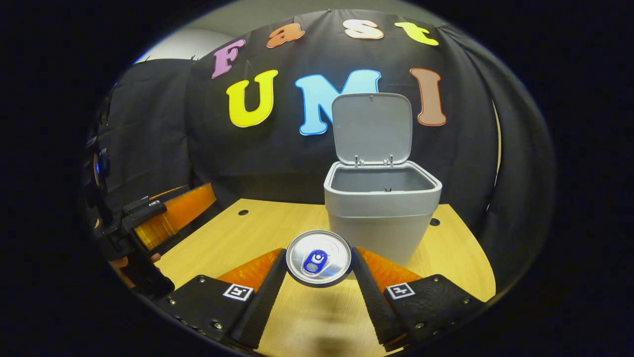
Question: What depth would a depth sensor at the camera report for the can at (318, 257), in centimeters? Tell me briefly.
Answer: Its depth is about 12 cm.

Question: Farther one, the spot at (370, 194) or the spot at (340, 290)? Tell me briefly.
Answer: The spot at (340, 290).

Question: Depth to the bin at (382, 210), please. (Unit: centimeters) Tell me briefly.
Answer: Around 22 cm.

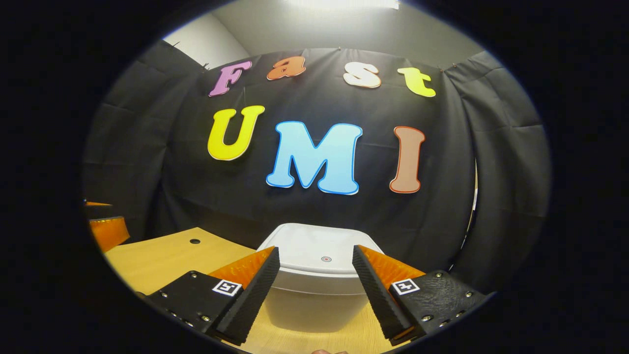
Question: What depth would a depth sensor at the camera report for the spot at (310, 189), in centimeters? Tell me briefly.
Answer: Its depth is about 56 cm.

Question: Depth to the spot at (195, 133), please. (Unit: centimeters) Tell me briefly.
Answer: Around 61 cm.

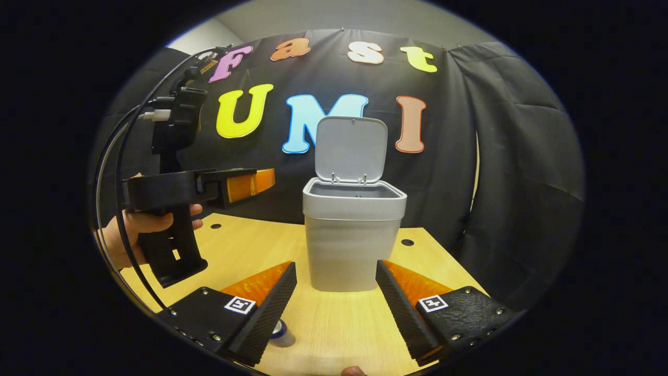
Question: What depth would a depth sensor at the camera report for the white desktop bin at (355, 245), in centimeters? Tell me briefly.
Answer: Its depth is about 30 cm.

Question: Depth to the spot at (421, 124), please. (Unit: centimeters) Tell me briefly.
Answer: Around 62 cm.

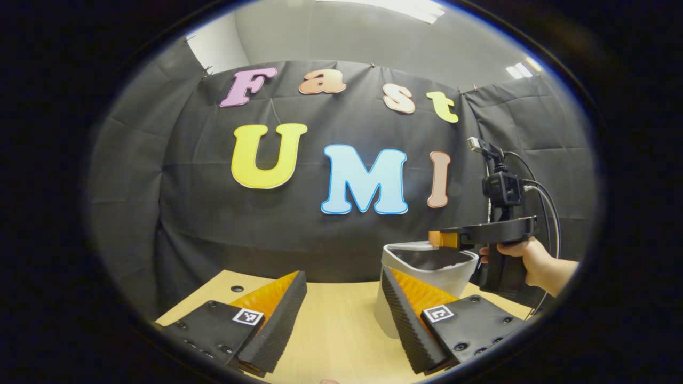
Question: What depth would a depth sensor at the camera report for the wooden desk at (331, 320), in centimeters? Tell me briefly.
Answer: Its depth is about 41 cm.

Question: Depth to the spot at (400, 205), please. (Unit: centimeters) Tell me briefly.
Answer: Around 76 cm.

